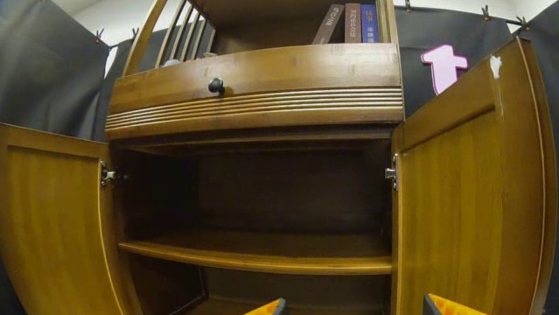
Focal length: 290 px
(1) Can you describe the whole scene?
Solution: A wooden cabinet stands with its two lower doors open, showing empty shelves inside. Above them is a closed drawer, and a few books sit on an open shelf at the top. Dark sheets hang behind the cabinet, and orange gripper tips show at the bottom edge.
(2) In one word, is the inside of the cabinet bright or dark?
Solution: Dark
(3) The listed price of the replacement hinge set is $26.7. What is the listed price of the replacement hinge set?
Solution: The replacement hinge set is listed at $26.7.
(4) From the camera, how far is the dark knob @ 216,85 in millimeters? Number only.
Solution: 417
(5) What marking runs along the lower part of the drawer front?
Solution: Horizontal carved grooves
